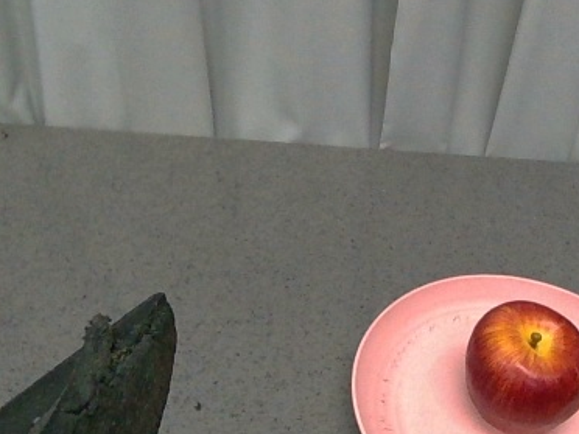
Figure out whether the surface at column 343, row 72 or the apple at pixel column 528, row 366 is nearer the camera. The apple at pixel column 528, row 366.
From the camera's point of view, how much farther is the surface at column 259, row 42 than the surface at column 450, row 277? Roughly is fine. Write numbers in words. Six inches.
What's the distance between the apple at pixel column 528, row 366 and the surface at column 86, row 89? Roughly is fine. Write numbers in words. Twenty-three inches.
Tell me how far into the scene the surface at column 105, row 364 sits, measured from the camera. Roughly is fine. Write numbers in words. Three inches.
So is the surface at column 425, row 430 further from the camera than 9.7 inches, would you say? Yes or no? Yes.
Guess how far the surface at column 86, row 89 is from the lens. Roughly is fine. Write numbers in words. Thirty inches.
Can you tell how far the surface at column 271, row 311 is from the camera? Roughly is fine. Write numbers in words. Twenty inches.
